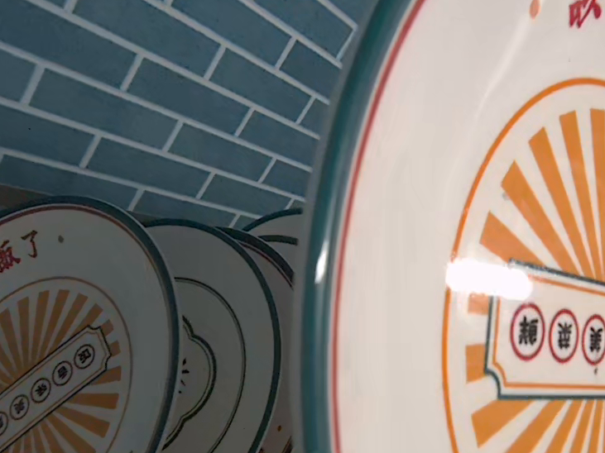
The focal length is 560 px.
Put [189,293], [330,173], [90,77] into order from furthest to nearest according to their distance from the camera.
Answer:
[90,77]
[189,293]
[330,173]

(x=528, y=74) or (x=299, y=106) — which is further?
(x=299, y=106)

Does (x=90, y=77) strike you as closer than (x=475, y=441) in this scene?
No

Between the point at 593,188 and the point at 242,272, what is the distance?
9.15 inches

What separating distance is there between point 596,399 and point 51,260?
0.925ft

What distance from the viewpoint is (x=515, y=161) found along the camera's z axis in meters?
0.120

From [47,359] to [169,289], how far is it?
0.248 feet

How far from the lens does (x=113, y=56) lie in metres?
0.544

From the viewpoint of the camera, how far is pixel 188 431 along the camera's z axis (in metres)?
0.324

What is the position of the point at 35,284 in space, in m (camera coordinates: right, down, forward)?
(-0.131, 0.031, 0.328)

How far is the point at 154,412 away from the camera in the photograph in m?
0.261

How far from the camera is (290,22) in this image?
1.974ft

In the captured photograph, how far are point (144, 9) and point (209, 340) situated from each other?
0.993ft

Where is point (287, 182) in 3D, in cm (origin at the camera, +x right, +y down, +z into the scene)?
(-1.1, -4.6, 73.6)

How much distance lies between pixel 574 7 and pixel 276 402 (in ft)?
0.756

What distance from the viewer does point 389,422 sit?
9.5cm

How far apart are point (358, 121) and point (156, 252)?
0.714 ft

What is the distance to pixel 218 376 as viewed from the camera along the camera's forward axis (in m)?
0.330

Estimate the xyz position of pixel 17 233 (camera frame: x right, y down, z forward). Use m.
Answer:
(-0.142, 0.007, 0.339)

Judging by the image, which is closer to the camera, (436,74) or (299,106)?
(436,74)

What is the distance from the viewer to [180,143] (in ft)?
2.051

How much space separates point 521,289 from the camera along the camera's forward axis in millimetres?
120

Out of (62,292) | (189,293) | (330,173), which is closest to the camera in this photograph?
(330,173)
